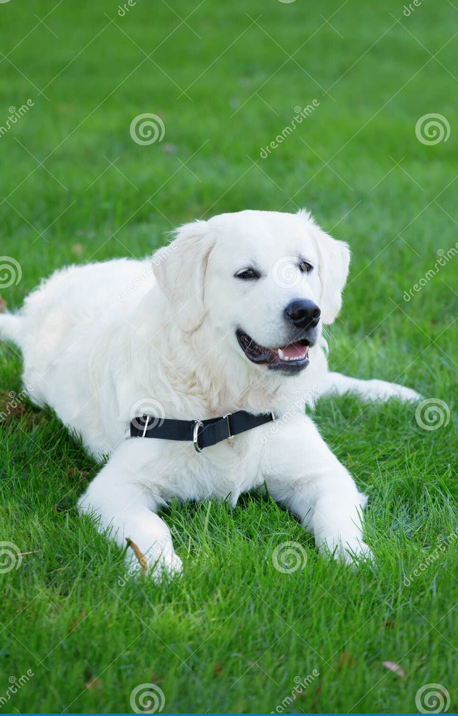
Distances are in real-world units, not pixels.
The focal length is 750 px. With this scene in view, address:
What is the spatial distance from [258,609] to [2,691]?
2.89 feet

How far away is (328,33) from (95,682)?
40.1 feet

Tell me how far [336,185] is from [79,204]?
255cm

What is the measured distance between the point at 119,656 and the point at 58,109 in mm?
8460

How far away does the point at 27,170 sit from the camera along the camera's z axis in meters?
7.57

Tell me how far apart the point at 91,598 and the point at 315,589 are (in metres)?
0.79

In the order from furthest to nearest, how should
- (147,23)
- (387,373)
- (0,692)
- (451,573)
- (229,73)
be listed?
(147,23)
(229,73)
(387,373)
(451,573)
(0,692)

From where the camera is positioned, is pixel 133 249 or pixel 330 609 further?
pixel 133 249

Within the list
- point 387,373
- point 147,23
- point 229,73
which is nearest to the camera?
point 387,373

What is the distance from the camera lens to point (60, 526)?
305 centimetres

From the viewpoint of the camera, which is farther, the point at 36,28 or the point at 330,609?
the point at 36,28

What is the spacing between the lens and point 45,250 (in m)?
6.03

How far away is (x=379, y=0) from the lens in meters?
14.5

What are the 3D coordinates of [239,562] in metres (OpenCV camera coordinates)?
(0.04, 0.76, 2.81)

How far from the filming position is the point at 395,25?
13.3 m

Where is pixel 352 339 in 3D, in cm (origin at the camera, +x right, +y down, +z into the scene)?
(83, -12, 509)

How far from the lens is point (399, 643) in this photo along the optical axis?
98.7 inches

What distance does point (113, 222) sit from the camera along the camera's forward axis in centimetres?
678

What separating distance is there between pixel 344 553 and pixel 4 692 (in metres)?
1.31

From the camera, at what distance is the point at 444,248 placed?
20.7ft

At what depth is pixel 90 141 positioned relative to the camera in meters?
8.36

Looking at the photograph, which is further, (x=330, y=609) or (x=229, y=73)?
(x=229, y=73)

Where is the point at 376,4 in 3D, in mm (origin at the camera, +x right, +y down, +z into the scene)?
(2810, -6715, 14293)
